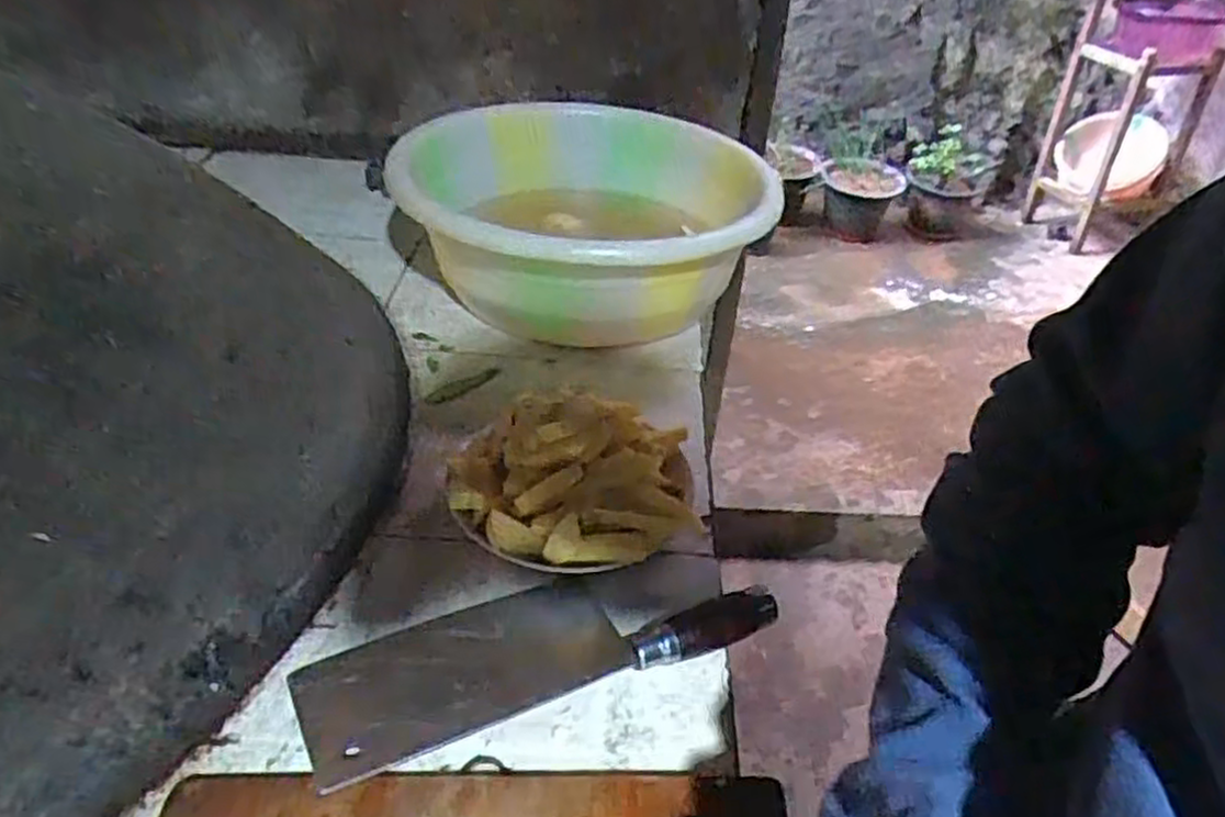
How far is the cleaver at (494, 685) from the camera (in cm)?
52.1
